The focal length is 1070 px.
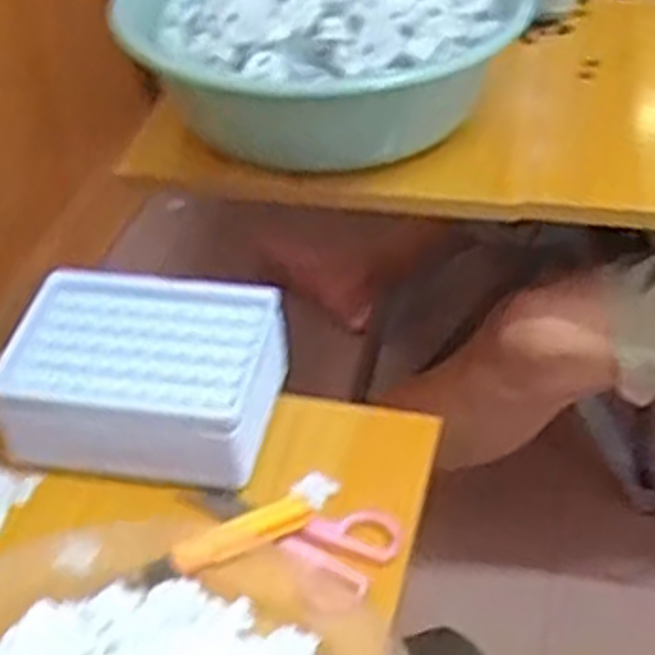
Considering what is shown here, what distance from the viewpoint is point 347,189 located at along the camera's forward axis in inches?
29.79

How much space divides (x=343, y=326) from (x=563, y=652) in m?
0.54

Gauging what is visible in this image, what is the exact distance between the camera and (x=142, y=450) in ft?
1.76

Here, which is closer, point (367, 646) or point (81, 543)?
point (367, 646)

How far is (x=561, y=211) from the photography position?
2.475 feet

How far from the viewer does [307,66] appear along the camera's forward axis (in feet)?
2.46

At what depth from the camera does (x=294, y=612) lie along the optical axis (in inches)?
19.24

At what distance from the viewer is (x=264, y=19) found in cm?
76.7

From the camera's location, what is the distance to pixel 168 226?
1342mm

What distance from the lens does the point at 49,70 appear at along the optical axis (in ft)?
4.03

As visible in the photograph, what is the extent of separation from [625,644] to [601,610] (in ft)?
0.13

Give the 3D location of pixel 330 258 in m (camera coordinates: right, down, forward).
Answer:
(0.003, -0.084, 1.321)

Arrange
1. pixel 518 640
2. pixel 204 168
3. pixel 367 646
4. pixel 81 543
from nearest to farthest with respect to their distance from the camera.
pixel 367 646
pixel 81 543
pixel 204 168
pixel 518 640

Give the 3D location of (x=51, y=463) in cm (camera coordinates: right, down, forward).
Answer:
(-14.4, 7.1, 55.7)

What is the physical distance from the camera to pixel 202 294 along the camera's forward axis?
0.58 meters

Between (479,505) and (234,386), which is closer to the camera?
(234,386)

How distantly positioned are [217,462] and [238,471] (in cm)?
1.1

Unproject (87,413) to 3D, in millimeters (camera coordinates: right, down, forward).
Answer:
(-119, 43, 530)

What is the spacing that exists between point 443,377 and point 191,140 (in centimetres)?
28.6

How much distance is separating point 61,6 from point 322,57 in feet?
1.89

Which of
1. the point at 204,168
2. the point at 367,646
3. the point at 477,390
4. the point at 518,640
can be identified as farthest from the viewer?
the point at 518,640

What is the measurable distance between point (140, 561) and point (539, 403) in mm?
469

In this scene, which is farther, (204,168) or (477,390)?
(477,390)
